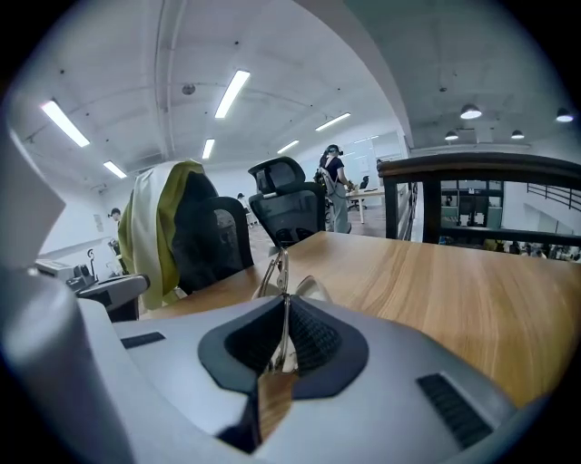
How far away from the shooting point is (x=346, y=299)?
9.68 inches

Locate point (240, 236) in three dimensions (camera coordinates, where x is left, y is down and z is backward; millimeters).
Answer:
(183, 26, -476)

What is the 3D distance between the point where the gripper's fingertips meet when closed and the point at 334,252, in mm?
372

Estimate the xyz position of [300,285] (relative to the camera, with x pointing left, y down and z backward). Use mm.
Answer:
(-21, 118, -275)

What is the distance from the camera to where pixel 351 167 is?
165.84 inches

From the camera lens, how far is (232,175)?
4821mm

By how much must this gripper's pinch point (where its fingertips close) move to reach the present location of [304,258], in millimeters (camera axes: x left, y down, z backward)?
(-53, 44, -347)

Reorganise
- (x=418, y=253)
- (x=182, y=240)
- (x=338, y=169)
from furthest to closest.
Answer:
(x=338, y=169) > (x=182, y=240) > (x=418, y=253)

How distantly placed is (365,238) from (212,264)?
630 millimetres

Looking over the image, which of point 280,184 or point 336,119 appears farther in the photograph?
point 336,119

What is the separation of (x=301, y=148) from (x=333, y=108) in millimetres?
1921

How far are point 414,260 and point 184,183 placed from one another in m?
0.696

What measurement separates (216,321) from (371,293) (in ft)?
0.928

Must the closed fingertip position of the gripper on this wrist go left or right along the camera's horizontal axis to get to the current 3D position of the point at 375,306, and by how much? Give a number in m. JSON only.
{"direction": "right", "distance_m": 0.161}

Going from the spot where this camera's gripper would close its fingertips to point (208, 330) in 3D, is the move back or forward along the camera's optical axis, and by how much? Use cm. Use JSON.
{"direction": "back", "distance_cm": 5.4}

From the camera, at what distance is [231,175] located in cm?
478.8

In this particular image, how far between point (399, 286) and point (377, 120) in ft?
17.057

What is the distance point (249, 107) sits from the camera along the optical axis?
297.9cm

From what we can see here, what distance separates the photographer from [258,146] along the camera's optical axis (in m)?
5.280

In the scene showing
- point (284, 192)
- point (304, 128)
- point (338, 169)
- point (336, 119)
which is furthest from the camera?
point (304, 128)

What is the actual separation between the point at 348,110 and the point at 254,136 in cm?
352.5

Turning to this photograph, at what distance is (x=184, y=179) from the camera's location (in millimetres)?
346

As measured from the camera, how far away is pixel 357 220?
349.1 centimetres

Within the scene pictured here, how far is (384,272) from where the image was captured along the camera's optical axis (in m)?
0.286

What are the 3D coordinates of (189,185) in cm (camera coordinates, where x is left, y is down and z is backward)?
(32.9, -14.5, -37.4)

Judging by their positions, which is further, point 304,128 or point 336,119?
point 304,128

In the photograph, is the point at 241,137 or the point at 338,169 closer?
the point at 338,169
